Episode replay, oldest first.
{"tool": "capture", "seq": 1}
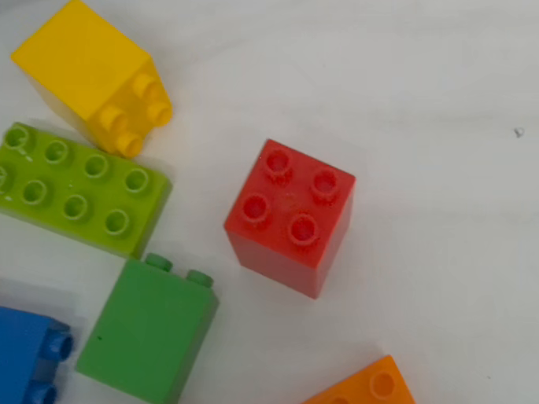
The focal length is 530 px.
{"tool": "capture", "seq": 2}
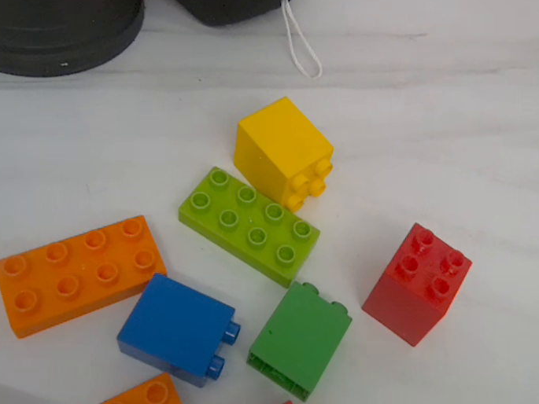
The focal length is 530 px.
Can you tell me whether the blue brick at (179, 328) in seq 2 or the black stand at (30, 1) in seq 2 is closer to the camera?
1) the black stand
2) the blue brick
2
